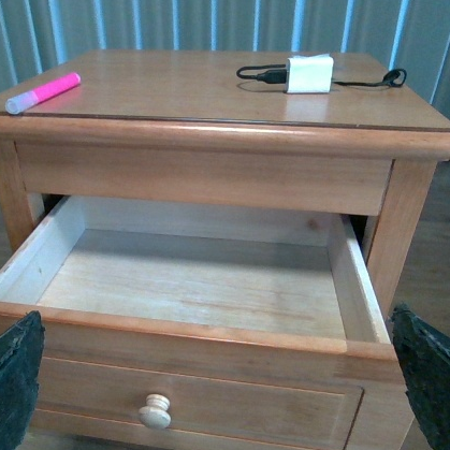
> How far must I push the gripper forward so the fingertips line up with the white charger at (309, 74)?
approx. 16.2 inches
> Which way, up or down in its own camera frame, should the end effector shift to point directly at the drawer at (155, 364)?
down
> What side-to-side motion aligns the claw with the drawer at (155, 364)?
0.9 inches left
